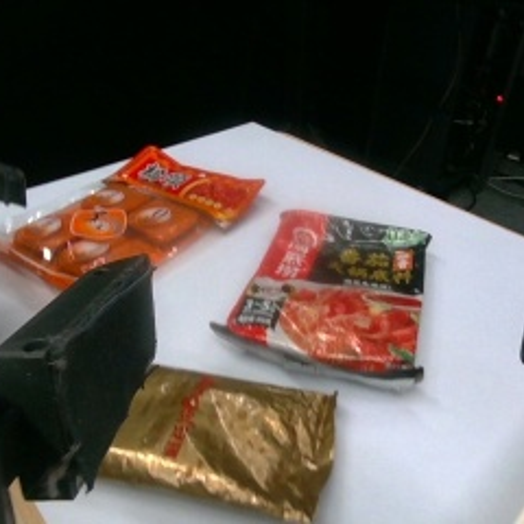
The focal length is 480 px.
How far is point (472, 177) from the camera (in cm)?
184.1
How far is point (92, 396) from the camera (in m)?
0.07
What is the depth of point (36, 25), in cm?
101.5
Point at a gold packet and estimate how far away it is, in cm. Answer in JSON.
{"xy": [225, 439], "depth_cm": 27.8}
